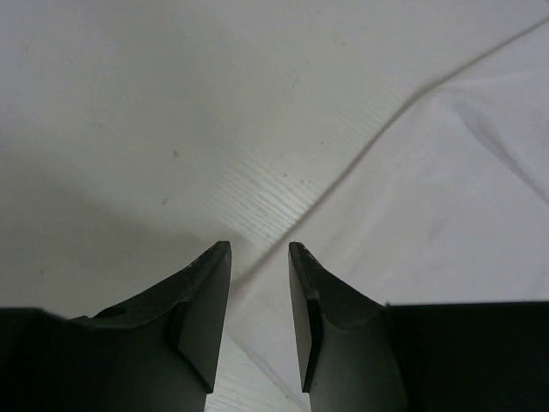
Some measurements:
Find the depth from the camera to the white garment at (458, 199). Roughly 23.5 cm.
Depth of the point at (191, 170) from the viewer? Roughly 17.4 cm.
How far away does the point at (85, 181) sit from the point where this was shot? Roughly 15.7 cm.
